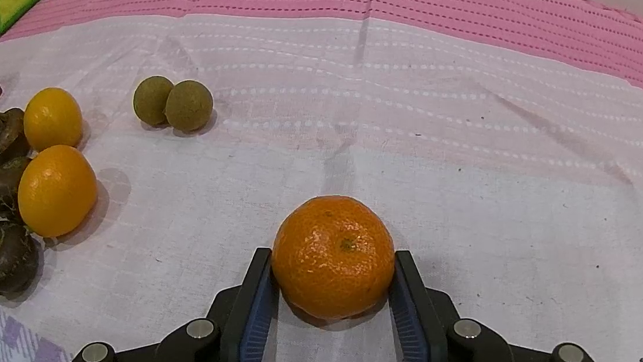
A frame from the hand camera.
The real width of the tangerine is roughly 1.5 inches.
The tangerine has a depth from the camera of 3.9 inches.
